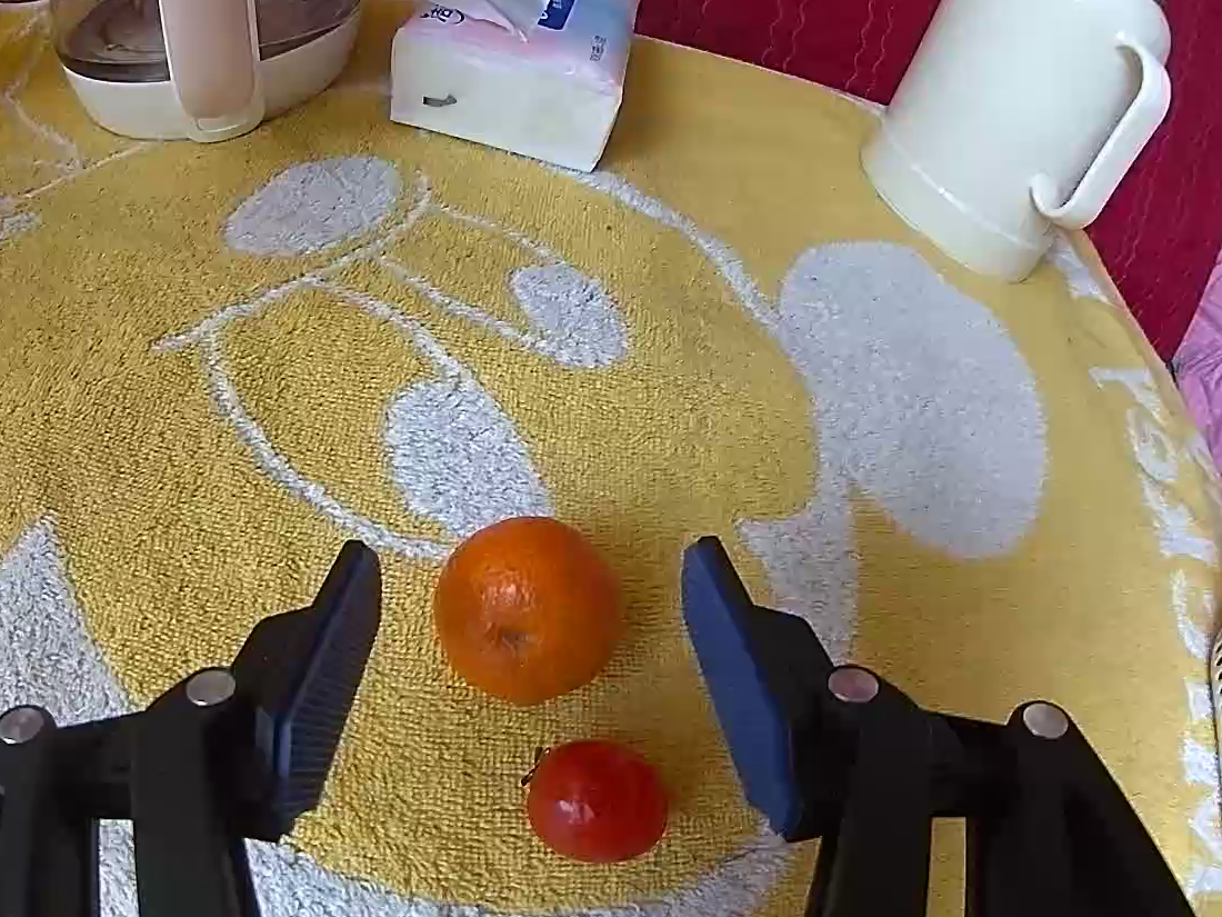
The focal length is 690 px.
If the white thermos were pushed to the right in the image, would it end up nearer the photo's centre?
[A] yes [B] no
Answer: B
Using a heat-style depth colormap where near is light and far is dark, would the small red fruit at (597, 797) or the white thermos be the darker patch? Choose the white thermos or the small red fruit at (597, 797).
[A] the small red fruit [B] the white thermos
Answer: B
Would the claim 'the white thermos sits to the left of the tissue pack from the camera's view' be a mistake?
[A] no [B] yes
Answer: B
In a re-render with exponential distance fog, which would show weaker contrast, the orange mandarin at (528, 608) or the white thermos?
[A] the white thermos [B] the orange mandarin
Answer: A
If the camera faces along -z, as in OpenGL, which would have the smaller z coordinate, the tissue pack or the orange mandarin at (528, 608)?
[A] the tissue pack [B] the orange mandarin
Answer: A
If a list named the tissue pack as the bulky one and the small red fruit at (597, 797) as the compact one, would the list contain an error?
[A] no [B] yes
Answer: A
